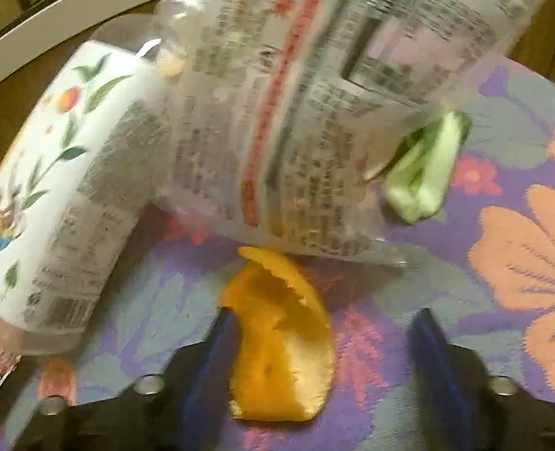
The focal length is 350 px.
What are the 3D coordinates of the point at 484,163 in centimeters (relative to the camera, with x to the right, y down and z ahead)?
(10.6, -3.3, 15.8)

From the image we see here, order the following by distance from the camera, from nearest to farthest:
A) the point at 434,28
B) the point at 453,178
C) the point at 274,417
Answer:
1. the point at 434,28
2. the point at 274,417
3. the point at 453,178

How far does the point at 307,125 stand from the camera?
0.273ft

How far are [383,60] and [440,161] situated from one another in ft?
0.288

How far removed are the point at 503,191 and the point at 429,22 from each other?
11.5 centimetres

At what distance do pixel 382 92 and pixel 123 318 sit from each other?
0.144m

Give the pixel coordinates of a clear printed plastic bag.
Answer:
(330, 88)

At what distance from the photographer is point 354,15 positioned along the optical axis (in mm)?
71

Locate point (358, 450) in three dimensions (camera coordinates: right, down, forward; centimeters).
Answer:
(2.4, 7.5, 9.8)

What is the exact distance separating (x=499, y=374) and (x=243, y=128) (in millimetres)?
118

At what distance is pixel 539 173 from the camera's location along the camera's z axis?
14.5cm

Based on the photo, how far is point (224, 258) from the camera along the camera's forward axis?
159 mm

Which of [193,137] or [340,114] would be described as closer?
[340,114]

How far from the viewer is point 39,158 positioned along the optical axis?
0.110 meters

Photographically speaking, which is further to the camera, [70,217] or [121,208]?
[121,208]

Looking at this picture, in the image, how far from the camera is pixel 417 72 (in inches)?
2.79

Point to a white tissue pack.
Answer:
[60, 203]

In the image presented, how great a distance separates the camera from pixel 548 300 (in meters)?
0.109

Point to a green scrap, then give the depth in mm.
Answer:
(424, 174), 144 mm

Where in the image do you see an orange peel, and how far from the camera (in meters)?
(281, 346), 0.100 meters

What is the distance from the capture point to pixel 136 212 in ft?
0.478
